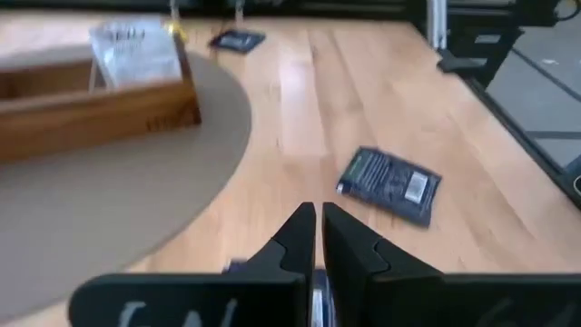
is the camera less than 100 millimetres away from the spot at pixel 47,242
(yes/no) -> no
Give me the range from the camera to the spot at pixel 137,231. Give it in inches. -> around 8.1 inches
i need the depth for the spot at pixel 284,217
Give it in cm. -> around 22.1 centimetres
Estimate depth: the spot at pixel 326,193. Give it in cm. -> around 23.9 centimetres
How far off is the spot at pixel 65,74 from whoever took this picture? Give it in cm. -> around 28.0 centimetres
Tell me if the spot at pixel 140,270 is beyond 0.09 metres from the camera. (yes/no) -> yes
